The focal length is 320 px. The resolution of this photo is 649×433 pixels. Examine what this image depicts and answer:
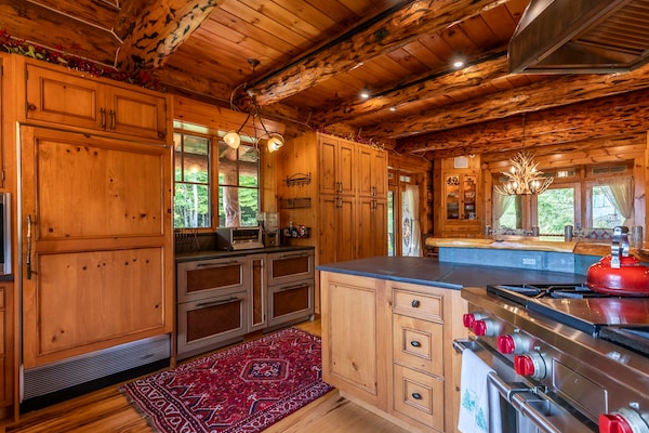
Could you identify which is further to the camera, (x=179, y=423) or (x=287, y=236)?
(x=287, y=236)

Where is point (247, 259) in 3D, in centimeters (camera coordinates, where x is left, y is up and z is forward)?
(77, -43, 322)

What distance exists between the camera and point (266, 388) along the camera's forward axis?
234cm

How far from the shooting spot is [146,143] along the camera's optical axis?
2.50 meters

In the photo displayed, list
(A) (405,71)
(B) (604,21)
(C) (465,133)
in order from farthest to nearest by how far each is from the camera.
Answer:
1. (C) (465,133)
2. (A) (405,71)
3. (B) (604,21)

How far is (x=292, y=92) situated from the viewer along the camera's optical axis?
3430mm

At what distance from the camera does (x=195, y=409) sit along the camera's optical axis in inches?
81.0

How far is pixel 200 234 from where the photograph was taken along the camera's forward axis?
351 cm

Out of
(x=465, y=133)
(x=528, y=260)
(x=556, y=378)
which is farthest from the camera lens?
(x=465, y=133)

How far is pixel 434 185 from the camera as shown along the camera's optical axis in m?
7.44

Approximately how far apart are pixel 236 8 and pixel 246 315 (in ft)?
8.80

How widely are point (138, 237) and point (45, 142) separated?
831 mm

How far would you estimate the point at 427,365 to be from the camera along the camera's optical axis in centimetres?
167

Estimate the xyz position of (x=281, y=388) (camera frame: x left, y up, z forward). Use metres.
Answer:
(0.31, -1.23, 2.33)

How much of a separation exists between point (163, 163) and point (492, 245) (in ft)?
8.14

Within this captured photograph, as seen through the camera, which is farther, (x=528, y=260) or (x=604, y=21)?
(x=528, y=260)

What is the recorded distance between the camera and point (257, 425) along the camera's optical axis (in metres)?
1.91

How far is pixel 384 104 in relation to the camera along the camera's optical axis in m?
4.12

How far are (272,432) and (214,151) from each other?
2.91 metres

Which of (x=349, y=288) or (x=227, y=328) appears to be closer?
(x=349, y=288)

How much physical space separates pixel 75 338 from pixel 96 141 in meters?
1.35

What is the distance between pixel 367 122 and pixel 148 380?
4.61 meters

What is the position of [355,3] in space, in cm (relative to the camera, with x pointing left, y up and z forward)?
(-23, 162, 248)
